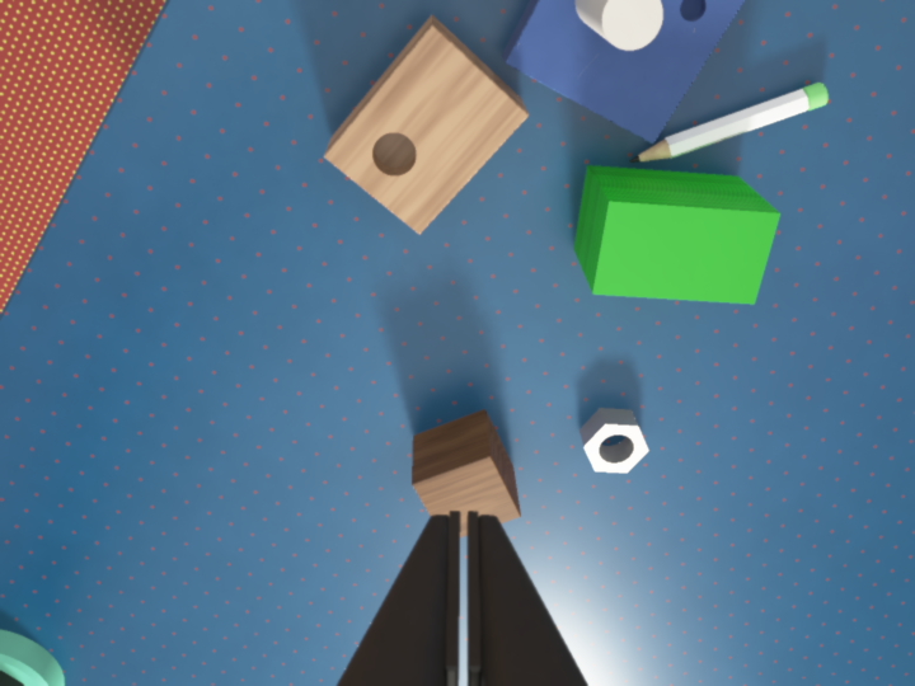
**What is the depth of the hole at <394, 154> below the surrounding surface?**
1.3 cm

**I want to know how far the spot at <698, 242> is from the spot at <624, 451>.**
15.3 cm

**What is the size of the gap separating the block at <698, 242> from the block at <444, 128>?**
4.6 cm

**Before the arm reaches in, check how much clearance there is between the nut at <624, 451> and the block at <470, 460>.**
4.4 cm

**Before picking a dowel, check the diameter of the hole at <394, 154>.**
1.9 cm

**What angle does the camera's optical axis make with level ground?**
61°

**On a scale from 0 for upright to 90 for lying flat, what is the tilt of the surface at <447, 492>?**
90°

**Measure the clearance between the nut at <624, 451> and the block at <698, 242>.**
9.5 cm

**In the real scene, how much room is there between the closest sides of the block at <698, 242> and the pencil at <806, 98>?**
0.4 cm

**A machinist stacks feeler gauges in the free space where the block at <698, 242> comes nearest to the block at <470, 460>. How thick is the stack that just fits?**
10.6 cm

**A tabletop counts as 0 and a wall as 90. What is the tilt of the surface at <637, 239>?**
0°

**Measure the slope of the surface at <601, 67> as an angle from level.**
0°

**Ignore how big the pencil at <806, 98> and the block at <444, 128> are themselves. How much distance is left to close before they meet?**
6.0 cm

